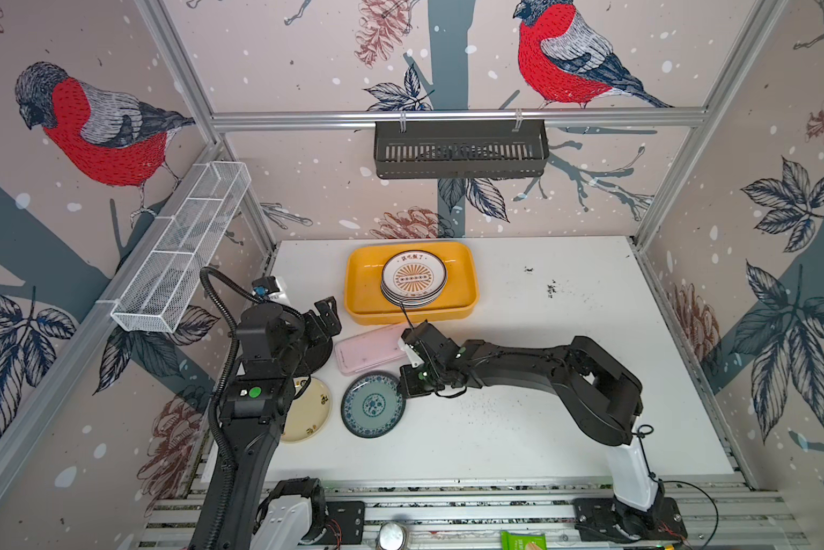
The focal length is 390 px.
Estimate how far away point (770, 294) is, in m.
0.77
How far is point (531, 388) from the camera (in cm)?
59.0
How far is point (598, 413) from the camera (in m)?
0.51
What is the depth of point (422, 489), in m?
0.81
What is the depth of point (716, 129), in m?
0.94
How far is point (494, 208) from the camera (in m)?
1.19
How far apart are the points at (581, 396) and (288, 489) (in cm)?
50.2
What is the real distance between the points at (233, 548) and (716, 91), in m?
1.21
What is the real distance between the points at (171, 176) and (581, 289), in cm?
105.6
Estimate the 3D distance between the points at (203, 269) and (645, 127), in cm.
103.0
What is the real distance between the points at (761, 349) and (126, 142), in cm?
130.7
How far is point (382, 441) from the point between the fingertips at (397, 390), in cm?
11.2
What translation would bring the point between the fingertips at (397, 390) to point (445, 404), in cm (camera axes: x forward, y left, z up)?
-0.6, -11.0, -2.9
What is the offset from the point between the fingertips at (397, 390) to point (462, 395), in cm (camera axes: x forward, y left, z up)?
-11.2, -14.2, 2.4
